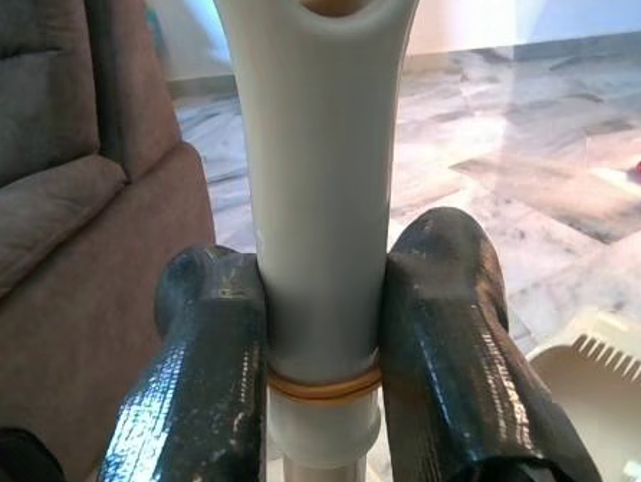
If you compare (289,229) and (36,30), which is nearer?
(289,229)

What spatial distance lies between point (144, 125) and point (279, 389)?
0.972 metres

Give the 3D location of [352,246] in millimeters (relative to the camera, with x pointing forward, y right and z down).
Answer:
(84, 4, 1)

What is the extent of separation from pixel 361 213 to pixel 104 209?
35.18 inches

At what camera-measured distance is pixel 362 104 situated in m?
0.073

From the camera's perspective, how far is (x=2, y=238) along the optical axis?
0.777 meters

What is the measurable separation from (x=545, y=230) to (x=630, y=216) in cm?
19.6

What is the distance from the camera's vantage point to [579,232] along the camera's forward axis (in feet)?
4.682

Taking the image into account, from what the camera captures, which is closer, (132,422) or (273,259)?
(132,422)

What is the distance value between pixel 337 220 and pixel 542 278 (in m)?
1.314

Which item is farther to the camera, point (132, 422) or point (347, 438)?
point (347, 438)

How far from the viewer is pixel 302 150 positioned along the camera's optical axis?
0.246 ft

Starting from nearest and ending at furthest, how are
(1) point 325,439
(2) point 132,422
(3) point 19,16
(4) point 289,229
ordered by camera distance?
1. (2) point 132,422
2. (4) point 289,229
3. (1) point 325,439
4. (3) point 19,16

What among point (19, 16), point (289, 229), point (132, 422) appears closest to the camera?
point (132, 422)

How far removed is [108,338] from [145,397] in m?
0.918

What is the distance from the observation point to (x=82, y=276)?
854mm

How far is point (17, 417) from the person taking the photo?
2.554 ft

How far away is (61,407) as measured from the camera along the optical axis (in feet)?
2.748

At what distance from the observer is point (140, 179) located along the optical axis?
988mm

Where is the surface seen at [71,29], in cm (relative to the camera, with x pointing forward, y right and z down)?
(86.3, -37.9, -32.1)

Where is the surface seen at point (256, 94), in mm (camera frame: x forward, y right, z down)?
(73, -8, -18)

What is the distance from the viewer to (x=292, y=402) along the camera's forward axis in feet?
0.327

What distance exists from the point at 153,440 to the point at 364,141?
44 millimetres
